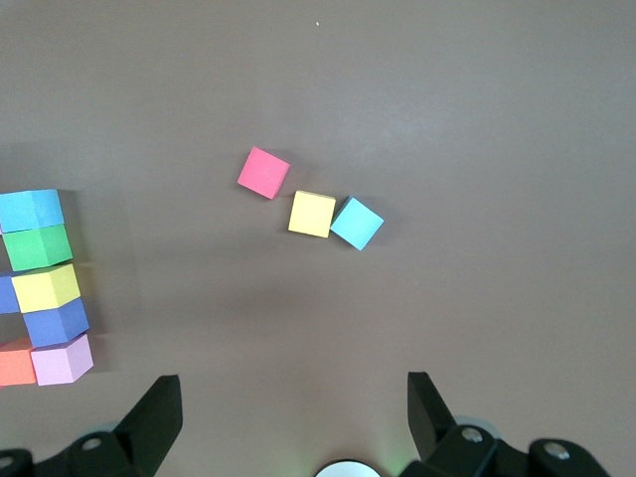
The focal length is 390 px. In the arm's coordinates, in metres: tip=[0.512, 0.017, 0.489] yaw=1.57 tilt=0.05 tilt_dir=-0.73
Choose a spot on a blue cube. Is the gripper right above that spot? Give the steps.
Blue cube: at (356, 224)
Spot straight below the gripper: (320, 235)
Gap right in the picture ≈ 0.054 m
Gap up in the picture ≈ 0.017 m
Picture right, in the arm's axes = (cos(yaw), sin(yaw)) = (cos(1.57), sin(1.57)) = (0.001, 1.000)
Picture up, in the arm's axes = (-sin(yaw), cos(yaw)) = (-1.000, 0.001)
Move = gap right × picture right + gap up × picture up = 0.054 × (0.001, 1.000) + 0.017 × (-1.000, 0.001) = (-0.017, 0.054) m
Target = tip + move = (0.512, 0.017) + (-0.017, 0.054) = (0.495, 0.071) m
Length of the move = √((-0.017)² + 0.054²) = 0.057 m
Lined up (within 0.02 m)? 0.057 ≥ 0.02, so no
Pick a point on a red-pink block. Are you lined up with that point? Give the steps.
Red-pink block: at (263, 173)
Spot straight below the gripper: (320, 235)
Gap right in the picture ≈ -0.085 m
Gap up in the picture ≈ 0.095 m
Picture right, in the arm's axes = (cos(yaw), sin(yaw)) = (cos(1.57), sin(1.57)) = (0.001, 1.000)
Picture up, in the arm's axes = (-sin(yaw), cos(yaw)) = (-1.000, 0.001)
Move = gap right × picture right + gap up × picture up = -0.085 × (0.001, 1.000) + 0.095 × (-1.000, 0.001) = (-0.095, -0.085) m
Target = tip + move = (0.512, 0.017) + (-0.095, -0.085) = (0.417, -0.068) m
Length of the move = √((-0.095)² + (-0.085)²) = 0.127 m
Lined up (within 0.02 m)? 0.127 ≥ 0.02, so no
